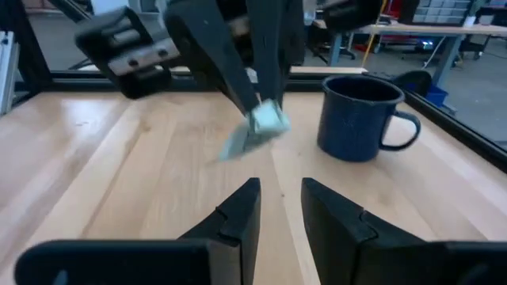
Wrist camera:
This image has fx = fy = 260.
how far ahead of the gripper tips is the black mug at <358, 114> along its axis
19.8 cm.
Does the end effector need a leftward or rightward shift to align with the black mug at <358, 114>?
Right.
